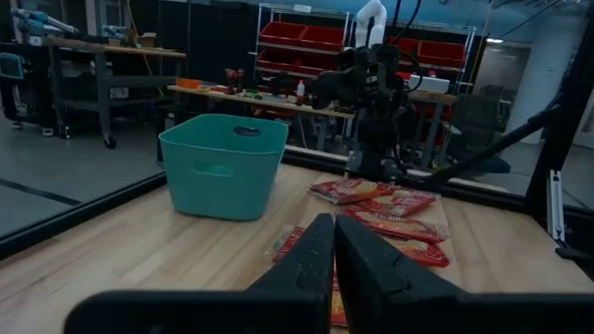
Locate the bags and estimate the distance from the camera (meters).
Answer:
(387, 207), 0.608 meters

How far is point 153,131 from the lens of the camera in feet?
13.240

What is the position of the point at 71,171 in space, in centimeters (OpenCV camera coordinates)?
(-187.6, 3.5, 275.5)

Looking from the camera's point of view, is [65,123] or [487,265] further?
[65,123]

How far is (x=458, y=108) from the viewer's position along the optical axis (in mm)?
3200

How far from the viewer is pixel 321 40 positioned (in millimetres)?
3695

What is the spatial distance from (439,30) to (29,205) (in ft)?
13.813

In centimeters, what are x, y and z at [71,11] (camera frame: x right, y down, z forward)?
(-285.7, -197.9, 423.1)

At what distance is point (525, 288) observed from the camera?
1.401 ft

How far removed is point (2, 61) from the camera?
3.450 meters

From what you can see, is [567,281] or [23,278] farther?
[567,281]

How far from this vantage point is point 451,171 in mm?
727

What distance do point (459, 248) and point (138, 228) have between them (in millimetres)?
488

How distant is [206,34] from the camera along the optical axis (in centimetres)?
428.3

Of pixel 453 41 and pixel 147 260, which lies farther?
pixel 453 41

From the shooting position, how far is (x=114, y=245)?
406mm

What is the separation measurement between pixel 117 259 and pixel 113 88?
3.826 meters

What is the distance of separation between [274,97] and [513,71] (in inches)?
134.37
